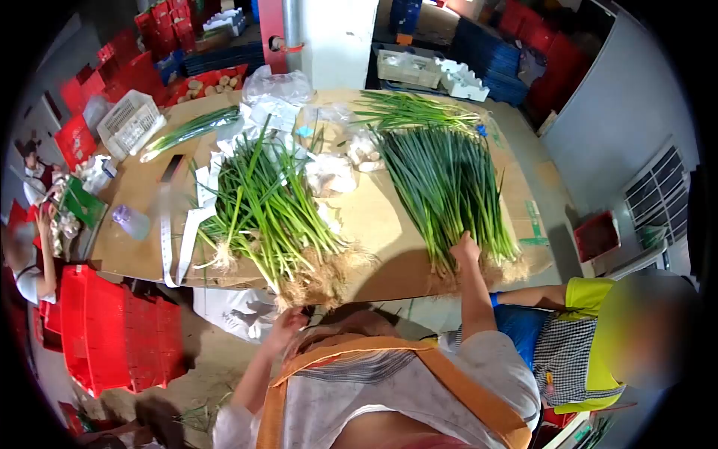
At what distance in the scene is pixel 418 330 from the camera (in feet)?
4.502

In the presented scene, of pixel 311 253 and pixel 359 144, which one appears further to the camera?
pixel 359 144

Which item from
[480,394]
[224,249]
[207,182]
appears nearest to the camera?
[480,394]

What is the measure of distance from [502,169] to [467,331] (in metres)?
0.832

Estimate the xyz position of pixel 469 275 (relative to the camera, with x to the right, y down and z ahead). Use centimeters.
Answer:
(28.7, 13.1, 51.4)

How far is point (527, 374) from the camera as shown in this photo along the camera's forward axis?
170 millimetres

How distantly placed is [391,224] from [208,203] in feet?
2.123

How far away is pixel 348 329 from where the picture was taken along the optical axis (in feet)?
1.764

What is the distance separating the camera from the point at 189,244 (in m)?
0.648

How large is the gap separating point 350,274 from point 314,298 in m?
0.131

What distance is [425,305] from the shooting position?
1.660 m

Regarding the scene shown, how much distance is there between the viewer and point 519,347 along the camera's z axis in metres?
0.476

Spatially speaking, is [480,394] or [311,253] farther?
[311,253]

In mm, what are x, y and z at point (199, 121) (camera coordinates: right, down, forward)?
(-697, -456, 802)

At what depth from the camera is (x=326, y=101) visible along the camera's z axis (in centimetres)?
104.1

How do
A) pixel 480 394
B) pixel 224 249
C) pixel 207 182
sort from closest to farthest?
pixel 480 394, pixel 224 249, pixel 207 182

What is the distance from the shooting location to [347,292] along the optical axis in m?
0.664

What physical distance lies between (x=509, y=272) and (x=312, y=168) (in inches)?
31.29

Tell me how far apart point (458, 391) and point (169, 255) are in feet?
2.865

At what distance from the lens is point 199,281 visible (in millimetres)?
632

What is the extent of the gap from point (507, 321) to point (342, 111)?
1.084 metres

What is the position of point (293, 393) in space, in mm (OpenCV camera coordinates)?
(-72, 205, 216)
